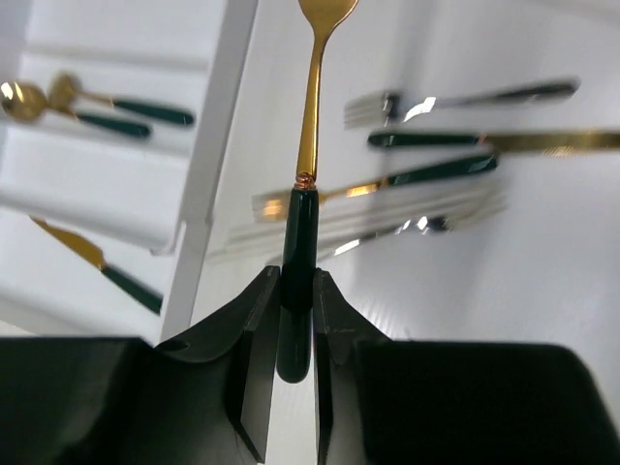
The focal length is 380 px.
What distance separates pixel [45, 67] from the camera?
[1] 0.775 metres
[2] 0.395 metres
2
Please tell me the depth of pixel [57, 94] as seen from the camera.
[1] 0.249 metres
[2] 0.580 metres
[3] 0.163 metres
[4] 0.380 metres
4
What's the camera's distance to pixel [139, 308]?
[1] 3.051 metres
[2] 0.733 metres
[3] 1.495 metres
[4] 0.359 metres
4
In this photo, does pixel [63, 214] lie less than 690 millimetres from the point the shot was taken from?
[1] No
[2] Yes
2
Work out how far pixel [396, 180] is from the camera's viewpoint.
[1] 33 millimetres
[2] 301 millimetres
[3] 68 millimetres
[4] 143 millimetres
2
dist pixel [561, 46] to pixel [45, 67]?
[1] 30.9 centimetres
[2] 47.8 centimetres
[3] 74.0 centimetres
2
